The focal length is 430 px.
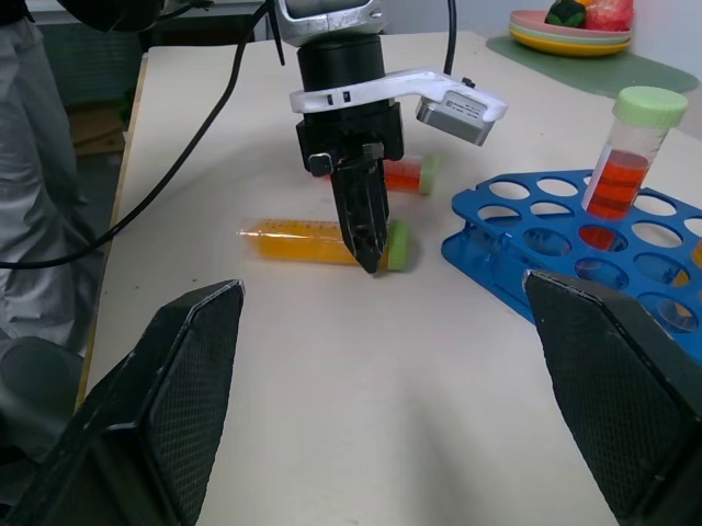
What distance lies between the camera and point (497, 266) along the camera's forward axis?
0.266 metres

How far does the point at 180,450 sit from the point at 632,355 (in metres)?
0.070

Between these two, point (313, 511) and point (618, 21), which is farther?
point (618, 21)

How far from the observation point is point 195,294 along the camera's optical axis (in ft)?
0.270

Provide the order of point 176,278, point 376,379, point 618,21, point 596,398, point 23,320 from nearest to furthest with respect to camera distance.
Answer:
point 596,398 < point 376,379 < point 176,278 < point 618,21 < point 23,320

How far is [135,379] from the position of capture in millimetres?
61

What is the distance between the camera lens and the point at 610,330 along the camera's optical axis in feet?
0.230

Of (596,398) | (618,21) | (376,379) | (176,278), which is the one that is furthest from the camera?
(618,21)

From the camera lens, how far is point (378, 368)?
0.234m

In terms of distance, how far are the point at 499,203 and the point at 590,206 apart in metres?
0.056

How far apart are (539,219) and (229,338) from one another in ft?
0.767

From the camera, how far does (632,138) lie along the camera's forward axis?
239 millimetres

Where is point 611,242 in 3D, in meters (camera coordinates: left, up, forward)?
(-0.165, 0.012, 0.266)

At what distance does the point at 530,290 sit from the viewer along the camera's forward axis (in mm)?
99

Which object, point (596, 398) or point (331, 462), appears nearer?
point (596, 398)

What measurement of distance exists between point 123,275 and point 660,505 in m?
0.302

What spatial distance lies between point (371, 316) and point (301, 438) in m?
0.086

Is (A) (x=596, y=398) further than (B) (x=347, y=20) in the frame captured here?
No

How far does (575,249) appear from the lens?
0.247 meters

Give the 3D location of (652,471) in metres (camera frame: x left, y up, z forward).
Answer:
(-0.044, -0.030, 0.061)

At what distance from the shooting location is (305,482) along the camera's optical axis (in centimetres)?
18.9

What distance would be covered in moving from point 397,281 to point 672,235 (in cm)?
18.9

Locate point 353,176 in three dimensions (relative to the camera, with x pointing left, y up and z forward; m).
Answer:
(-0.005, 0.048, 0.248)
